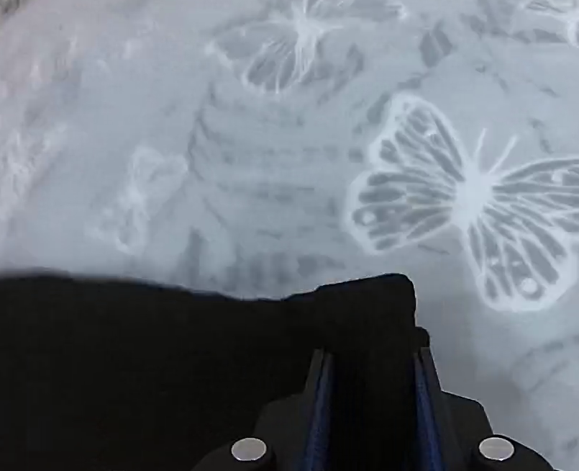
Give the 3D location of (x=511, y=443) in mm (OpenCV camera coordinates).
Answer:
(41, 40, 70)

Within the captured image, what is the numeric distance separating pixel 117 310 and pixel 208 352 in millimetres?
58

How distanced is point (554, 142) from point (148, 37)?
0.348 metres

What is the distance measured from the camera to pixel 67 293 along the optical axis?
213 millimetres

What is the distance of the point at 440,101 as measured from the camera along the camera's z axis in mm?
199

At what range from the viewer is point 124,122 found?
299 mm

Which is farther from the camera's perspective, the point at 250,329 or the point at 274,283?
the point at 274,283

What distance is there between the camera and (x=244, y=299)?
0.572 feet

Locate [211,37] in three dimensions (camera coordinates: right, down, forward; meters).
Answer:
(-0.065, -0.150, 0.317)

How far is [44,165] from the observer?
1.068 ft

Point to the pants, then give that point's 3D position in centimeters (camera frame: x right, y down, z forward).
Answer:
[120, 382], at (-7.2, 5.9, 16.9)

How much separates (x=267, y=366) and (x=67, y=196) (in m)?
0.212

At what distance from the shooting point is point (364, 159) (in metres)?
0.198

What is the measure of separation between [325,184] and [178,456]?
0.422 feet

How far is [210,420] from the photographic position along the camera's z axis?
0.487 feet

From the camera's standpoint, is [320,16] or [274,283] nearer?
[274,283]

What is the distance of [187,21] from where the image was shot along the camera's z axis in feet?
1.159

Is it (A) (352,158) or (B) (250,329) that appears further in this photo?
(A) (352,158)
